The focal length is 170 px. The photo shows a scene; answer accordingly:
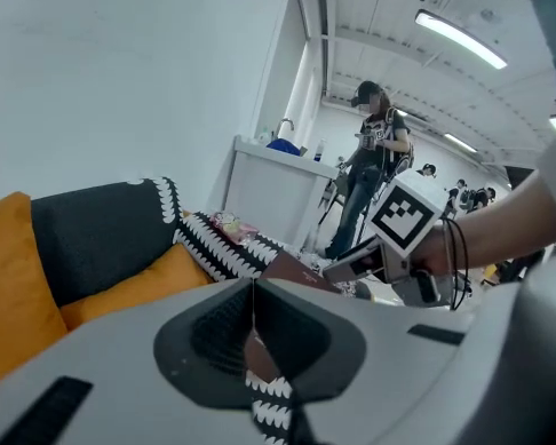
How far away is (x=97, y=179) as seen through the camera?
24.0cm

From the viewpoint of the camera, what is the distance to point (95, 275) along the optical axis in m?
0.214

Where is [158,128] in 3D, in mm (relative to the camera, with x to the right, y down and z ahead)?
(-310, -243, 342)

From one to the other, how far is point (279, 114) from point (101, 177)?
2016 millimetres

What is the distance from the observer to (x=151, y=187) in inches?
13.85

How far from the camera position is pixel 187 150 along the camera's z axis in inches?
19.09

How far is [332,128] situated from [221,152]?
4134 mm

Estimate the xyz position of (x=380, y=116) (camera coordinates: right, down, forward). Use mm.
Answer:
(793, -751, 1076)

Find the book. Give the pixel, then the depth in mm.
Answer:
(296,273), 373 mm

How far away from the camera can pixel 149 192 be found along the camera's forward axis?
0.345m

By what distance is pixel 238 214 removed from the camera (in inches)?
36.08

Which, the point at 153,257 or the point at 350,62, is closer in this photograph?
the point at 153,257

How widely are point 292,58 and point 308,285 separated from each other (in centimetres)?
228.6

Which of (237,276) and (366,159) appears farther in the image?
(366,159)

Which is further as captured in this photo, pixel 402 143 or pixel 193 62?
pixel 402 143

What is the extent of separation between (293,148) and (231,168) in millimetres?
335

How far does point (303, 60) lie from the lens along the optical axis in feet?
6.137

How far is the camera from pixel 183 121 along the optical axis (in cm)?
41.5
